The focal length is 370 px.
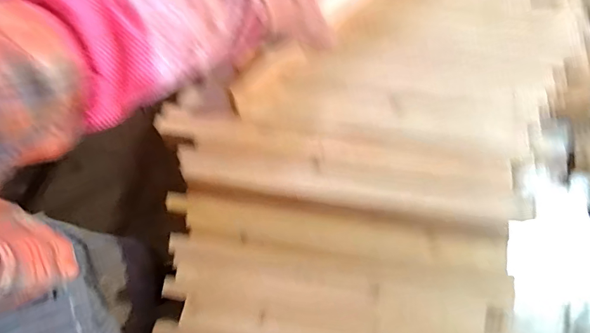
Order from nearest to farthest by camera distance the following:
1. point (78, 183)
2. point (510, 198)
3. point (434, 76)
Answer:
point (510, 198)
point (434, 76)
point (78, 183)

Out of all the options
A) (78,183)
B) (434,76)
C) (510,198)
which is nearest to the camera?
(510,198)

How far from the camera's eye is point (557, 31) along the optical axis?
60.3 centimetres

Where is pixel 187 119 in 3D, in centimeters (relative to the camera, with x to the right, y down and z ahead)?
(-14.3, -6.2, 49.8)

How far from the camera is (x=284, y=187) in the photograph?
1.594 feet

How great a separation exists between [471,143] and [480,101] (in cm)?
7.2

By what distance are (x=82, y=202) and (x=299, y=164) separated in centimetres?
98.2

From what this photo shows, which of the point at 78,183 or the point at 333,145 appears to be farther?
the point at 78,183

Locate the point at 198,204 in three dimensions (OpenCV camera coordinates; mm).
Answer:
(-136, 54, 529)

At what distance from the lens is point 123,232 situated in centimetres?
119.0

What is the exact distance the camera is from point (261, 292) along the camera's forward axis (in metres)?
0.50

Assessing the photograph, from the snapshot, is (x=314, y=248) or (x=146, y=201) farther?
(x=146, y=201)

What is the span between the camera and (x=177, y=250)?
50.7 cm

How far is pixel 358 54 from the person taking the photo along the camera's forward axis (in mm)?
530

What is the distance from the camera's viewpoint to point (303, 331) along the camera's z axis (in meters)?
0.48

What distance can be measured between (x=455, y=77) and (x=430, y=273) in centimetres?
28.5

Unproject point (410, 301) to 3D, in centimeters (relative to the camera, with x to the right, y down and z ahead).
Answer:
(15.6, 18.2, 50.5)

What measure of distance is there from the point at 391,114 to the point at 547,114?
0.24 metres

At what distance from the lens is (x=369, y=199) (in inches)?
19.31

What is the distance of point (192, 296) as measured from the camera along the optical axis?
0.49 m

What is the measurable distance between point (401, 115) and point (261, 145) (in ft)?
0.67

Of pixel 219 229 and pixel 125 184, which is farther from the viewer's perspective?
pixel 125 184

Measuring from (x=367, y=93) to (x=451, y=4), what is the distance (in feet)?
0.66
